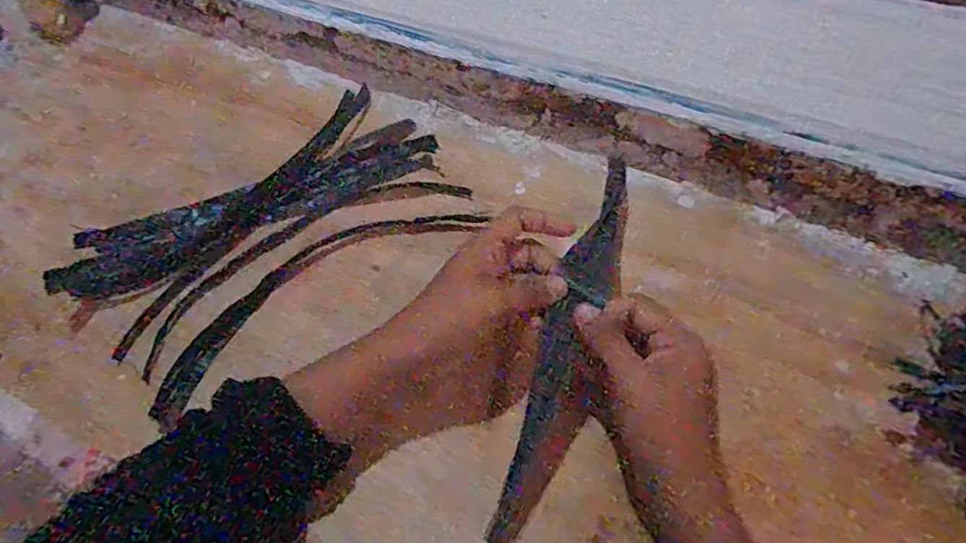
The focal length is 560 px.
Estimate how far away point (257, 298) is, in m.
0.430
